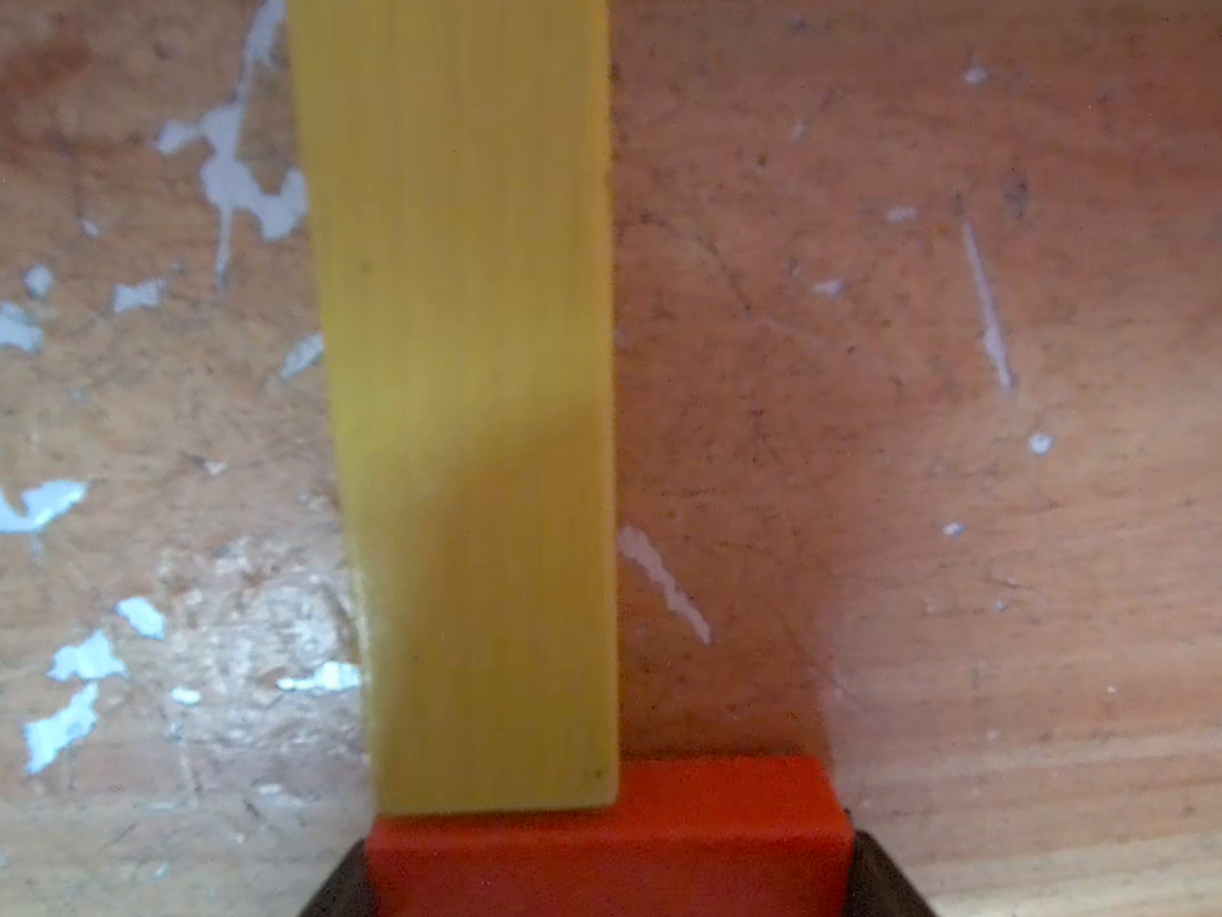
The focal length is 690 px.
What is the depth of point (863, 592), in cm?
9.7
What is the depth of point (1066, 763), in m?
0.105
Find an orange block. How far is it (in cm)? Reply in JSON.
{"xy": [651, 912], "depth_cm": 8.5}
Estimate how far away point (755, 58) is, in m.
0.080
